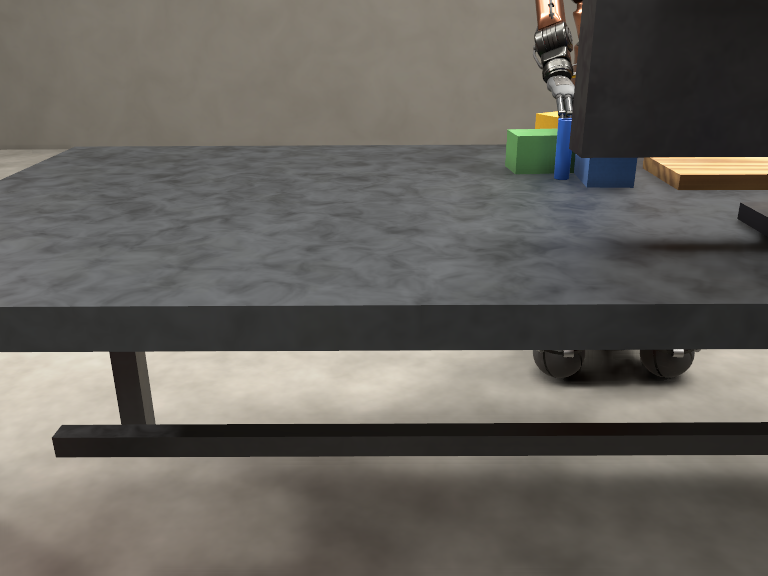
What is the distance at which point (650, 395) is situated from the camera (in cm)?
223.3

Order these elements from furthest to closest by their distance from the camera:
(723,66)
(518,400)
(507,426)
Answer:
(518,400)
(507,426)
(723,66)

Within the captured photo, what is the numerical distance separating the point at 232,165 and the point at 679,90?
97.2 cm

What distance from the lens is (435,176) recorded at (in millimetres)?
1468

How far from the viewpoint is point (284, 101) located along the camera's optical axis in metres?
6.077

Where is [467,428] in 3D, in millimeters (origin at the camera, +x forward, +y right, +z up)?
(1515, 180, -303)

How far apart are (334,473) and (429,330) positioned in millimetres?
1129

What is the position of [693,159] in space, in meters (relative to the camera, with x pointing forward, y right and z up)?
(1.469, 0.646, 0.268)

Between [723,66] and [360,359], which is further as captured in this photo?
[360,359]

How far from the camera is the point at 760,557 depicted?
1575 mm

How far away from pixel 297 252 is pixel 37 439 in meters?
1.418

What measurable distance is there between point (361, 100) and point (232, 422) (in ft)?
14.650

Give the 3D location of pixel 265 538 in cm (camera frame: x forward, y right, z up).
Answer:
(163.9, -27.6, -58.4)

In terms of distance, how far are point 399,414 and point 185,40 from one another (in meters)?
4.806

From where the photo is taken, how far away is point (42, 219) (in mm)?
1182

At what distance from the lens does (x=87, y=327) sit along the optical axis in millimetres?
844

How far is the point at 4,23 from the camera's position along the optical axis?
5.847 meters

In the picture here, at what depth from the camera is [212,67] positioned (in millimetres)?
5974

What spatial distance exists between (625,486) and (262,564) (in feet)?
3.054

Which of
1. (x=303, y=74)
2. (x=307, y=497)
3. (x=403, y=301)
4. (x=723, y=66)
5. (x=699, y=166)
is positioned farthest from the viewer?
(x=303, y=74)

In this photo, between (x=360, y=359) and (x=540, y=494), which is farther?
(x=360, y=359)

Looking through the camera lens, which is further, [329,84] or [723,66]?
[329,84]

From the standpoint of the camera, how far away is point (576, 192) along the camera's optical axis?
1335mm
